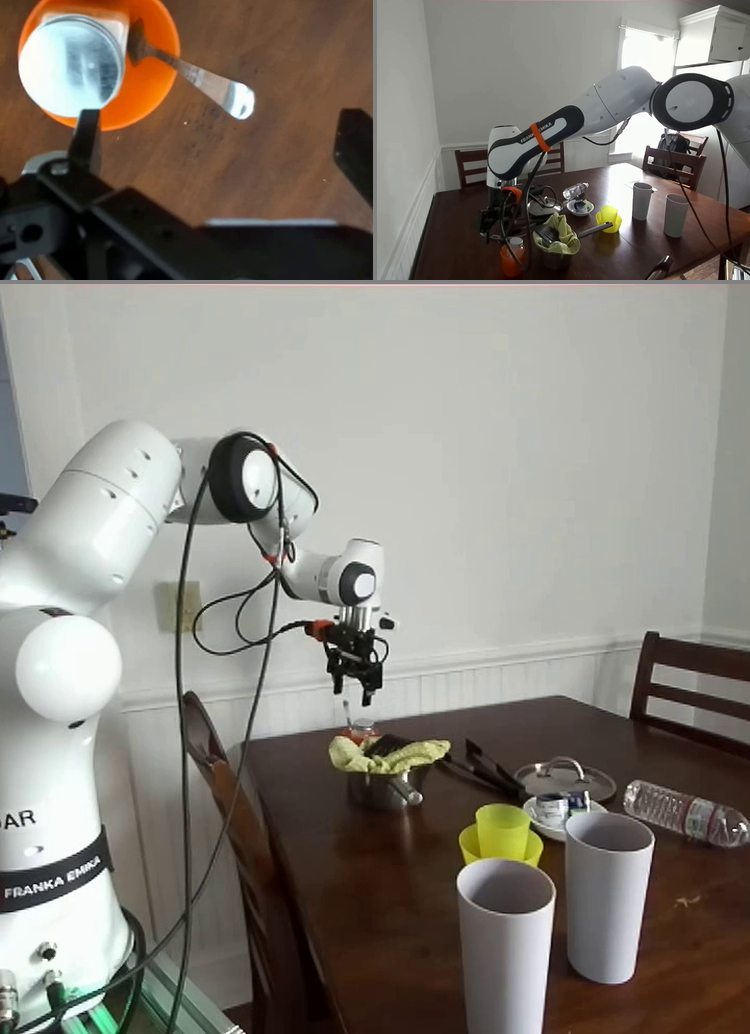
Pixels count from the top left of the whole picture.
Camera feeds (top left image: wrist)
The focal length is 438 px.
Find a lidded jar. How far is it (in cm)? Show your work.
Location: (72, 64)
Edges: (21, 51), (124, 61)
Size in the image = √((124 − 21)² + (61 − 51)²) = 103 px
Real size ≈ 4.6 cm
Distance from the camera = focal length × real size / size in the image = 438 × 4.6 / 103 = 19.6 cm
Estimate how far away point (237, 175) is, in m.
0.344
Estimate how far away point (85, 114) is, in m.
0.149
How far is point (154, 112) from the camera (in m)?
0.317
